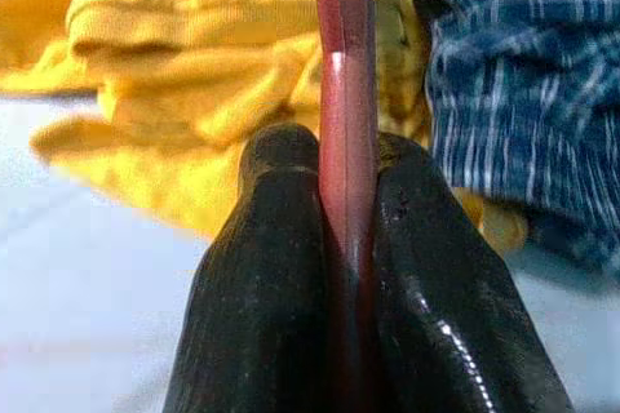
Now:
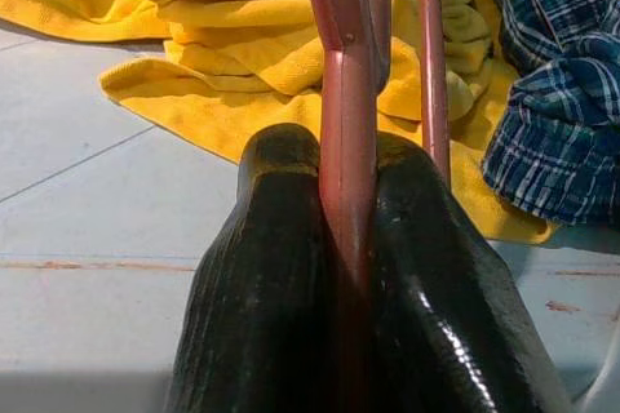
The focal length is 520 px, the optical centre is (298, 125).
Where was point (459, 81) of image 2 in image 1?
[392, 124]
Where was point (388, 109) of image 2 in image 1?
hidden
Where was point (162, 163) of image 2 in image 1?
[94, 227]
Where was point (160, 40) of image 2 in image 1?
[94, 90]
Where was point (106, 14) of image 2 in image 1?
[36, 65]
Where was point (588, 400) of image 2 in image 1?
out of view
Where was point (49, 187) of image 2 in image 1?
out of view
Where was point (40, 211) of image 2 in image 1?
out of view
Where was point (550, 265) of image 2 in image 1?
hidden
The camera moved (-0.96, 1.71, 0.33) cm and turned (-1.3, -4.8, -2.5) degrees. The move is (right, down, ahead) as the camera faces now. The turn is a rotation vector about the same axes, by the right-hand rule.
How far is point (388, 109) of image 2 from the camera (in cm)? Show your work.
In image 1: hidden, so can't triangulate
Estimated depth ≈ 22.6 cm
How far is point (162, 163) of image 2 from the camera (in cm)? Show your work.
In image 1: (94, 227)
Lens distortion: small
Corrected for the turn = (94, 227) rotated by (1.3, 4.8, 2.5) degrees = (140, 204)
Parallax in y = 204 - 163 = 41 px
Pixels from centre = 204 - 125 = 79 px
Depth = (focal length · move down - pixels from centre · move ahead) / parallax = (520 · 1.71 - 79 · 0.33) / 41 = (889.2 - 26.07) / 41 = 863.13 / 41 = 21.1 cm
